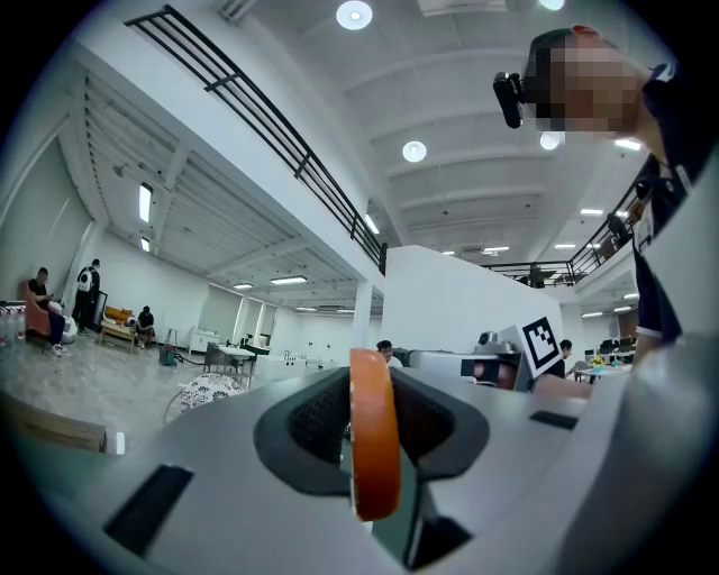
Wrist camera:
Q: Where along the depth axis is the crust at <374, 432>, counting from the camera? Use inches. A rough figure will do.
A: The camera is 3 inches from the crust at <374, 432>.
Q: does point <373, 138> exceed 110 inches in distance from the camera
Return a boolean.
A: true
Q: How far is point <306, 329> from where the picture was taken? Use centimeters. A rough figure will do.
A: About 627 centimeters from the camera.
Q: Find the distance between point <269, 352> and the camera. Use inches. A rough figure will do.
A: 212 inches from the camera.
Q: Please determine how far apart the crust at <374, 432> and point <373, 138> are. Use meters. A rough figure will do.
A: I get 5.50 meters.
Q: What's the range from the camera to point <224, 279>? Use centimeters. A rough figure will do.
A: I'd say 500 centimeters.
